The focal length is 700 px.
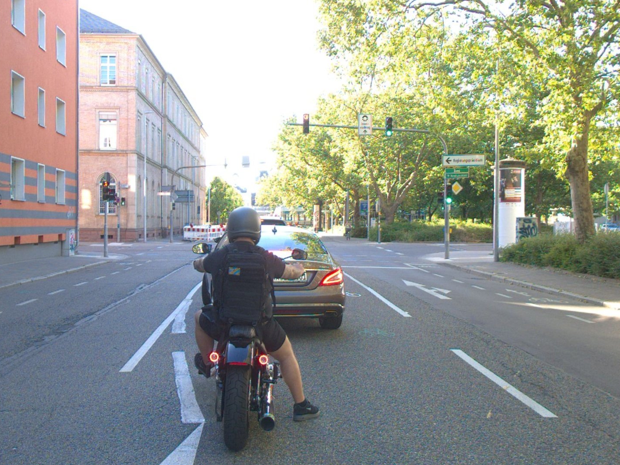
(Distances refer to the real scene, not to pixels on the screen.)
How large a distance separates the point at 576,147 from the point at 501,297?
8.45 metres

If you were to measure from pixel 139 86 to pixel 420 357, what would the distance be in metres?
45.3

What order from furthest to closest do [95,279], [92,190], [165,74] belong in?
1. [165,74]
2. [92,190]
3. [95,279]

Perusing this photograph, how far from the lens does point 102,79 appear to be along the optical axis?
47.6 m

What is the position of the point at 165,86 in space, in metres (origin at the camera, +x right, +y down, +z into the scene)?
(-12.51, -12.10, 59.91)

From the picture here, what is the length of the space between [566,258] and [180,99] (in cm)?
5480

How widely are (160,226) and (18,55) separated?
36.6m

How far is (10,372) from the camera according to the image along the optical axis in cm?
720

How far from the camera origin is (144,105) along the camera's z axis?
50.7 metres

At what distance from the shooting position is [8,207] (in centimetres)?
2240

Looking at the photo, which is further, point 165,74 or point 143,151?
point 165,74

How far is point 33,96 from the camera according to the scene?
2476 centimetres

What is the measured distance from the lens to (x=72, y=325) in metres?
10.6

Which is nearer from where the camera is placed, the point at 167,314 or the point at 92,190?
the point at 167,314

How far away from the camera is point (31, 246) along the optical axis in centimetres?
2527

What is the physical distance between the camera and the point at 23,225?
23.8m

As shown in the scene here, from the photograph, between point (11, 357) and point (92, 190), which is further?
point (92, 190)

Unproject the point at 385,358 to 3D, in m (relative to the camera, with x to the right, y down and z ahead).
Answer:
(0.85, 1.36, 8.00)

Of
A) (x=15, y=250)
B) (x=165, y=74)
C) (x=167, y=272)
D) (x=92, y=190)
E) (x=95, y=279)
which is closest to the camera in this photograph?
(x=95, y=279)

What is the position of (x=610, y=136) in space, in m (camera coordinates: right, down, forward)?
(11.29, -3.44, 26.81)

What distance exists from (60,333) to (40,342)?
0.77 metres

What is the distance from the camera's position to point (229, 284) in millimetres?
4924

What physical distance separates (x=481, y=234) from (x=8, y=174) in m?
37.8
